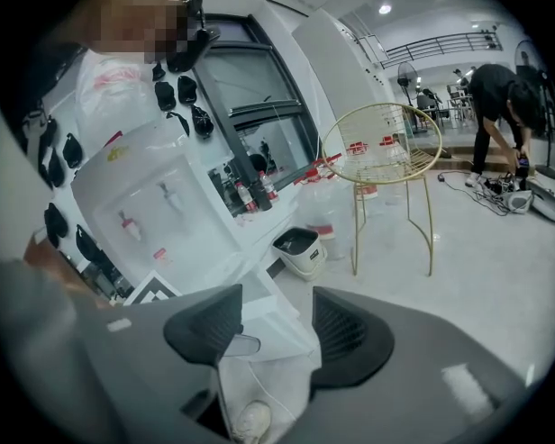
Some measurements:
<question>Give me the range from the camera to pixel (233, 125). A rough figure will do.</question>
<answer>approx. 0.86 m</answer>
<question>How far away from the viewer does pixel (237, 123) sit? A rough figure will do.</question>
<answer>approx. 0.86 m</answer>
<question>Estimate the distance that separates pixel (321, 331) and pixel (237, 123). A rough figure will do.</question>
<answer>approx. 1.18 m</answer>
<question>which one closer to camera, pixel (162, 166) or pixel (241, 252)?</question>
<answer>pixel (162, 166)</answer>
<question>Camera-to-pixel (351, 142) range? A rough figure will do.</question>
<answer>approx. 1.09 m</answer>
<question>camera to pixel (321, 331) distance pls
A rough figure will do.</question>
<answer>approx. 0.09 m</answer>
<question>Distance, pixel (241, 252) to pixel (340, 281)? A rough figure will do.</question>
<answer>approx. 0.54 m</answer>
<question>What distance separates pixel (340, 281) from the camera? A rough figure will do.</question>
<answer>approx. 0.63 m</answer>
